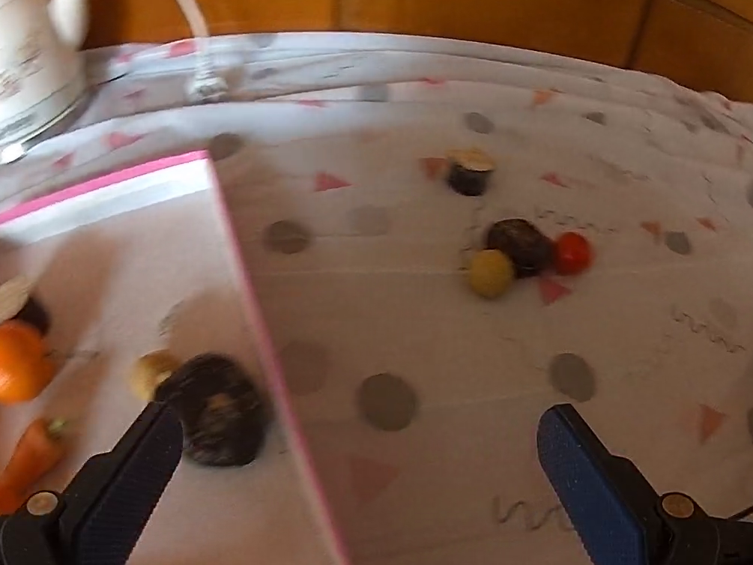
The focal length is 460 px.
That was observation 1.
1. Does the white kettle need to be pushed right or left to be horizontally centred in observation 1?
right
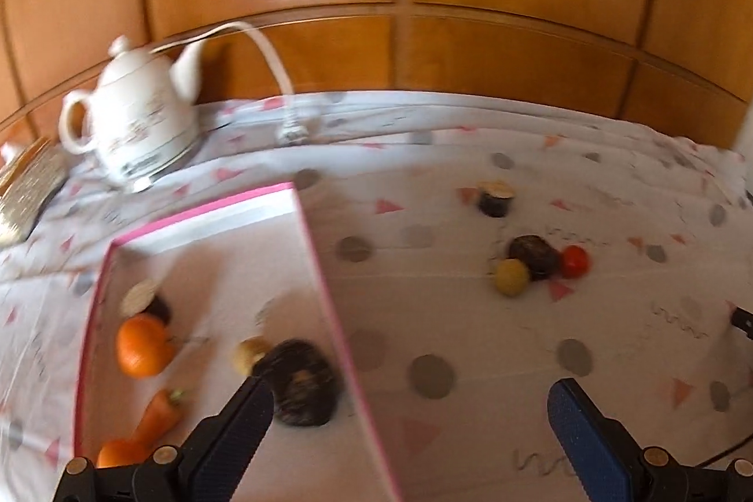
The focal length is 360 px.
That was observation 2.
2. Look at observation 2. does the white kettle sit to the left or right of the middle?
left
